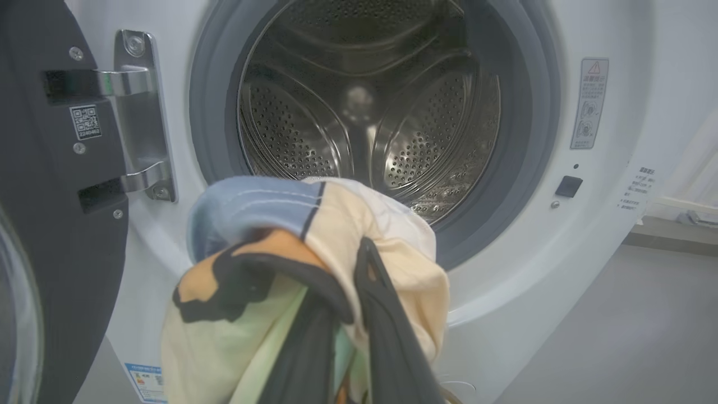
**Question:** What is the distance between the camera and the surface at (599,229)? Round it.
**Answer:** Roughly 0.28 metres from the viewpoint.

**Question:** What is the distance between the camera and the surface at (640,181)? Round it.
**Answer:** Roughly 0.25 metres from the viewpoint.

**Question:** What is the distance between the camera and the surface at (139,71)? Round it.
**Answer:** Roughly 0.19 metres from the viewpoint.

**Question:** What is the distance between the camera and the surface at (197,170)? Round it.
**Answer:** Roughly 0.24 metres from the viewpoint.

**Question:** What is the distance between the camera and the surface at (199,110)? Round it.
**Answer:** Roughly 0.21 metres from the viewpoint.

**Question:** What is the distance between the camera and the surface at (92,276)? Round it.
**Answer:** Roughly 0.19 metres from the viewpoint.

